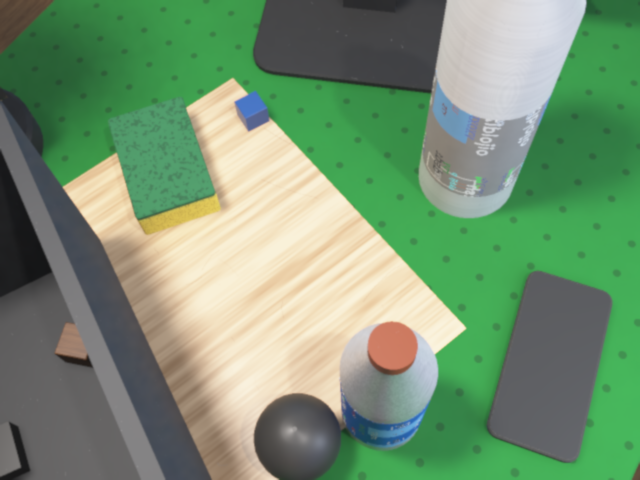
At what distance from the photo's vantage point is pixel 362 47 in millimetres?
746

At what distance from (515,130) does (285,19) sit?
0.321 m

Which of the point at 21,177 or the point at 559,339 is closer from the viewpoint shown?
the point at 21,177

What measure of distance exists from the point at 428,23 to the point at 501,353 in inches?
13.76

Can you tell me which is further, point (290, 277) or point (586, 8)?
point (586, 8)

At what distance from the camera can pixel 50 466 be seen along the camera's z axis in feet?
1.924

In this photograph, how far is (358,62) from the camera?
2.423ft

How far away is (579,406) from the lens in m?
0.587

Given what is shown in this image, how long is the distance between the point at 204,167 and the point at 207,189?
2.3 cm

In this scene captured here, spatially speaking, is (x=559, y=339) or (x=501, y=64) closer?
(x=501, y=64)

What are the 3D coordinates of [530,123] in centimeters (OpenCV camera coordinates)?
(15.7, -8.7, 54.8)

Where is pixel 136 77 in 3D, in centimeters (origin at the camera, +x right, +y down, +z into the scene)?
(-18.8, -16.6, 75.3)

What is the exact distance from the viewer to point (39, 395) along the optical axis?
24.07 inches

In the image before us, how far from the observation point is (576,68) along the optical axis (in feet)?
2.421

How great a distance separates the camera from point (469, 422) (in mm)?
593

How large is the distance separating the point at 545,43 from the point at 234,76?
37.1 cm

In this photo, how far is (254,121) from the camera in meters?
0.709
